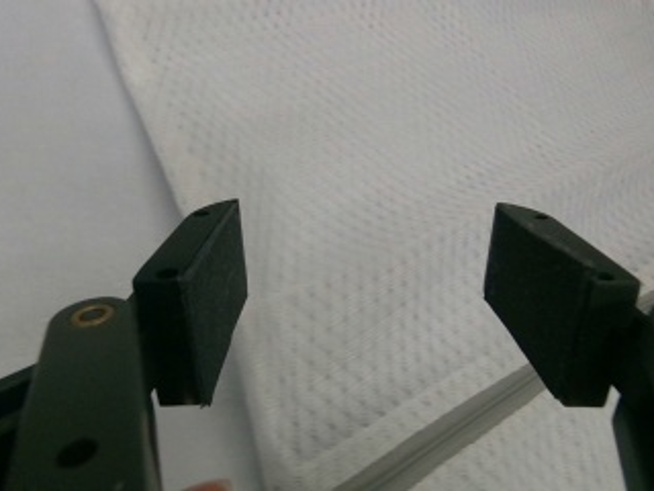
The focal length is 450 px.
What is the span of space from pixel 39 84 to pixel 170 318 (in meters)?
0.163

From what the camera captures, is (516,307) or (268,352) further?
(268,352)

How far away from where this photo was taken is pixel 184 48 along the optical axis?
8.32 inches

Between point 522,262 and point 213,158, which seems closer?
point 522,262

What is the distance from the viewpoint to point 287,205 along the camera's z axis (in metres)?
0.185

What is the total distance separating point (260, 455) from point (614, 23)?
36.4 cm

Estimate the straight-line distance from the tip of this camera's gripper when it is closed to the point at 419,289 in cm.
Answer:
7.7

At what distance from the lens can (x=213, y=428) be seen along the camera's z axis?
14.4 cm

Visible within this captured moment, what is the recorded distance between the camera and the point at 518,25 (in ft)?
0.928

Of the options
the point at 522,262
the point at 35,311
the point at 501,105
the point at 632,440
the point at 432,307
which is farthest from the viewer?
the point at 501,105

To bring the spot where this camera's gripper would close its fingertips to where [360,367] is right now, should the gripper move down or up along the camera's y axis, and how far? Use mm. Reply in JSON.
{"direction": "down", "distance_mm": 43}

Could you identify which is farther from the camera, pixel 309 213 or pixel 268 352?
pixel 309 213

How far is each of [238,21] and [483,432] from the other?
8.69 inches

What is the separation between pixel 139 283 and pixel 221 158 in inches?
4.80

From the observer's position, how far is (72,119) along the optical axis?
7.14 inches

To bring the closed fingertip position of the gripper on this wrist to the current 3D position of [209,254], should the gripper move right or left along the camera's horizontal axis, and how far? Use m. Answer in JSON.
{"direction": "left", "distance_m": 0.035}

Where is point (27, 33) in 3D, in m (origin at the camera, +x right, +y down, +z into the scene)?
(-0.131, -0.092, 0.196)

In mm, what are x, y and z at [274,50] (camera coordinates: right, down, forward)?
(-26, -99, 224)

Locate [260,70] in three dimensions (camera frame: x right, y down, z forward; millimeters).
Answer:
(-32, -85, 215)

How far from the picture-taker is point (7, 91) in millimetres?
181

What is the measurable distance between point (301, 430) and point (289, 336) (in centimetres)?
3.2

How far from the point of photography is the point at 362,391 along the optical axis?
0.521 feet

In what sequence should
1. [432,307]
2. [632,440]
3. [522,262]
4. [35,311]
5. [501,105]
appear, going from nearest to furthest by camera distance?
1. [632,440]
2. [522,262]
3. [35,311]
4. [432,307]
5. [501,105]

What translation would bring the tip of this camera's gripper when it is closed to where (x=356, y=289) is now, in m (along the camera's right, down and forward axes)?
(-0.001, 0.015, 0.064)

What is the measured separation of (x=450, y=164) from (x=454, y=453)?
0.423 feet

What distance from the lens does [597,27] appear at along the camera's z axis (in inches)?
12.00

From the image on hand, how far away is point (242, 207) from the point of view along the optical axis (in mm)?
180
